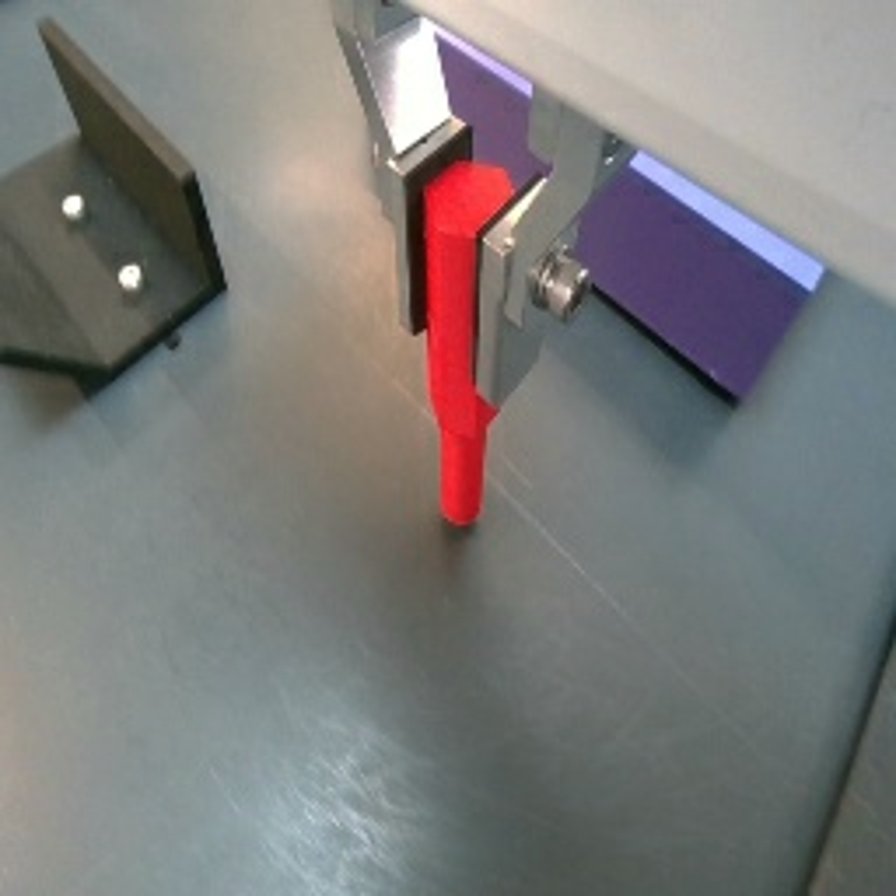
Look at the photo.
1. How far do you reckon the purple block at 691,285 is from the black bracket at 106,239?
Best guess: 262 millimeters.
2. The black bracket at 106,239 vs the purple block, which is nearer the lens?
The purple block is in front.
